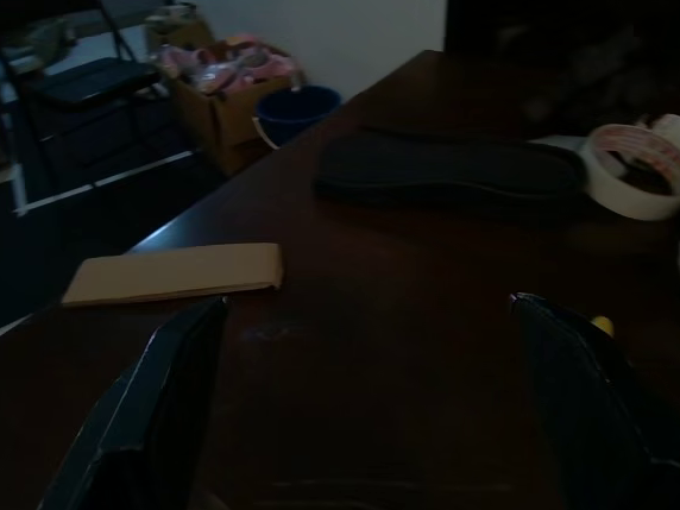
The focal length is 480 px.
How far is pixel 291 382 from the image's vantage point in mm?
263

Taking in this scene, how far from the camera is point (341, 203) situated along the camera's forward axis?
1.255 ft

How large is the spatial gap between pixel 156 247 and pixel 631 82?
40.4 centimetres

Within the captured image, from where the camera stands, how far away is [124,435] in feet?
0.216

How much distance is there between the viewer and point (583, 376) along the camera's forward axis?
8.1cm

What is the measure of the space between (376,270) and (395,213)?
0.064 meters

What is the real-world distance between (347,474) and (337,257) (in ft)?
0.492

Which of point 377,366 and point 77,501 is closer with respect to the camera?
point 77,501

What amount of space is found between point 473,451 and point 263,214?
229 millimetres

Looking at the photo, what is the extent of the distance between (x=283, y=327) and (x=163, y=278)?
8.9cm

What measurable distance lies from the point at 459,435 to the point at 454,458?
0.012 m

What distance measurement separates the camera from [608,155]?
0.382 meters

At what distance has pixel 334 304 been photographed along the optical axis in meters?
0.303

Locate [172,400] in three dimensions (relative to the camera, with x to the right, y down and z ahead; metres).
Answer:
(-0.026, 0.023, 0.076)

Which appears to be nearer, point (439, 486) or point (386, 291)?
point (439, 486)

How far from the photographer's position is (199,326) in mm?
92

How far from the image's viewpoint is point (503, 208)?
0.346 meters

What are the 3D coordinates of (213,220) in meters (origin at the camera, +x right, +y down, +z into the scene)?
(-0.099, -0.027, 0.376)

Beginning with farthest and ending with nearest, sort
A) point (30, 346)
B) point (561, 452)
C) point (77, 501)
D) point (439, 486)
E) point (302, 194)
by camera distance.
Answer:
point (302, 194) > point (30, 346) > point (439, 486) > point (561, 452) > point (77, 501)

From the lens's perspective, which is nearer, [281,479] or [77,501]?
[77,501]

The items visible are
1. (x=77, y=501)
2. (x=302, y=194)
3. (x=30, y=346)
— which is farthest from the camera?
(x=302, y=194)

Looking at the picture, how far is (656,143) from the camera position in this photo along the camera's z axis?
1.241 feet

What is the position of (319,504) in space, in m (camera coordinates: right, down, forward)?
(-0.009, 0.110, 0.215)
